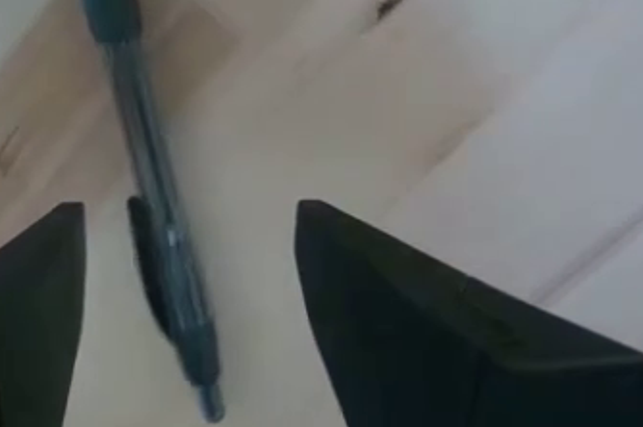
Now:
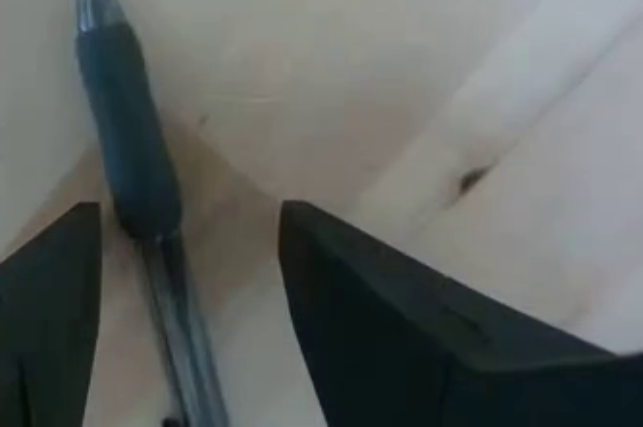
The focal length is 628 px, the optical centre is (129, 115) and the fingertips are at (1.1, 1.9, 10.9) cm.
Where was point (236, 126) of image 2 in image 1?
out of view
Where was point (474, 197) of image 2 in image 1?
[390, 23]
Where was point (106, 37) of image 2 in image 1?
out of view
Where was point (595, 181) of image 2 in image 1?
[495, 10]
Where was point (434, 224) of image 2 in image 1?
[355, 43]
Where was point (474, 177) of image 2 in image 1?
[390, 4]
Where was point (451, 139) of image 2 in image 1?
out of view
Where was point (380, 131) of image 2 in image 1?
out of view
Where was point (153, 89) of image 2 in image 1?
out of view
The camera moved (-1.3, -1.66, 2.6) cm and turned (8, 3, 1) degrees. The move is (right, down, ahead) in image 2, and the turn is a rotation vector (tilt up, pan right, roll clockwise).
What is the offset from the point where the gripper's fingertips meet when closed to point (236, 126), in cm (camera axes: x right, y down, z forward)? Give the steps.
Same point in image 1: out of view, so can't triangulate
Depth by eye ≈ 11.0 cm
Right of the camera = (x - centre x) × depth / focal length = (236 - 129) × 11.0 / 628 = 1.9 cm
Down from the camera = (y - centre y) × depth / focal length = (126 - 115) × 11.0 / 628 = 0.2 cm
From the fingertips = (right, down, depth) - fingertips = (1.9, 0.2, 11.0) - (1.1, 1.9, 10.9) = (0.8, -1.7, 0.1) cm
Between the fingers? maybe
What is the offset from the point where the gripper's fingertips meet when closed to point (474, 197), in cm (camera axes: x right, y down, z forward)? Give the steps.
Same point in image 1: (390, 23)
Lens distortion: small
Without the rotation = (390, 23) rotated by (-8, -3, -1) degrees = (349, 108)
Parallax in x = 349 - 474 = -125 px
Pixels from centre = 349 - 129 = 220 px
Depth = (focal length × move right - pixels from centre × move ahead) / parallax = (628 × (-1.3) - 220 × 2.6) / (-125) = (-816.4 - 572) / (-125) = -1388.4 / (-125) = 11.1 cm
Right of the camera = (x - centre x) × depth / focal length = (474 - 129) × 11.1 / 628 = 6.1 cm
Down from the camera = (y - centre y) × depth / focal length = (197 - 115) × 11.1 / 628 = 1.4 cm
From the fingertips = (right, down, depth) - fingertips = (6.1, 1.4, 11.1) - (1.1, 1.9, 10.9) = (5.0, -0.5, 0.2) cm
Between the fingers? no
